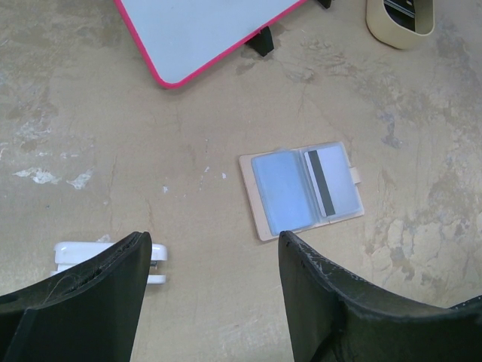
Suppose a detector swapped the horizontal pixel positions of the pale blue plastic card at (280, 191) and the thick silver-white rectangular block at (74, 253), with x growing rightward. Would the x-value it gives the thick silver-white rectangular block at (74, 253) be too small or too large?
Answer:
too large
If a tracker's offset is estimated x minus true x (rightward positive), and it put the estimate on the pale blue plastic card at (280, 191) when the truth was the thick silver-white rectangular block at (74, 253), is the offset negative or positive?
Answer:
positive
